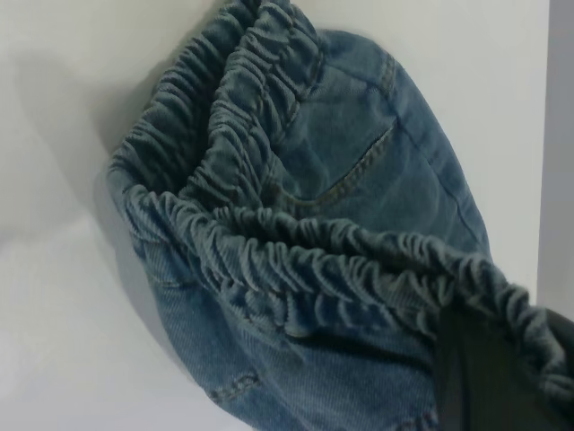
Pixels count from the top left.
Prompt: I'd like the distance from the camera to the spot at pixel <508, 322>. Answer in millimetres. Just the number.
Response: 116

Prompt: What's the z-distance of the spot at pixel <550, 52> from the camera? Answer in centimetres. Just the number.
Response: 48.2

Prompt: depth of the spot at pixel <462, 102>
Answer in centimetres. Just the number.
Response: 38.9

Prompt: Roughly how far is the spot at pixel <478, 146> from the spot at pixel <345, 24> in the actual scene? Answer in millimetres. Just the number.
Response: 190

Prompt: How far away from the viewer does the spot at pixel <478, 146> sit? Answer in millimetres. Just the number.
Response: 427

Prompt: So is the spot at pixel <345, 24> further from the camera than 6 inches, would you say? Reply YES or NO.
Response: YES

